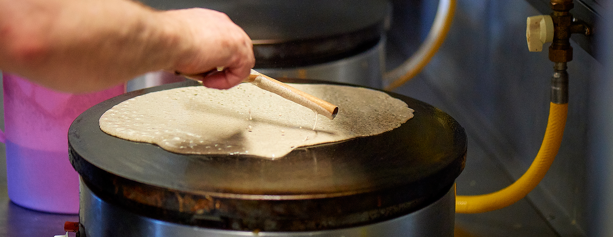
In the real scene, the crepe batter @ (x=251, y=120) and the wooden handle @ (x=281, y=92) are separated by 0.048 m, point to point.
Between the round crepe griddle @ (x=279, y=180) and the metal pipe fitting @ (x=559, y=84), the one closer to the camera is the round crepe griddle.
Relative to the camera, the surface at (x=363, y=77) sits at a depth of 1.236 m.
